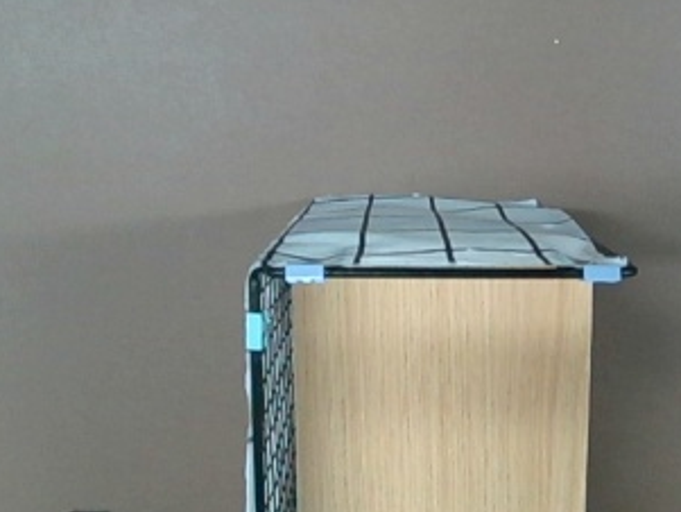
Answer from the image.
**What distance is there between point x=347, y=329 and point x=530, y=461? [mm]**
104 mm

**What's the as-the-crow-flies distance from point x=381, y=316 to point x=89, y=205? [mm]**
252 mm

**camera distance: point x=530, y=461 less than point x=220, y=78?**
yes

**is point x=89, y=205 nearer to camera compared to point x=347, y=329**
no

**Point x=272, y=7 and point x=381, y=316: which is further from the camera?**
point x=272, y=7

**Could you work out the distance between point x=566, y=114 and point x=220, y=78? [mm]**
211 mm

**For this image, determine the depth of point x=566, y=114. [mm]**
526 mm

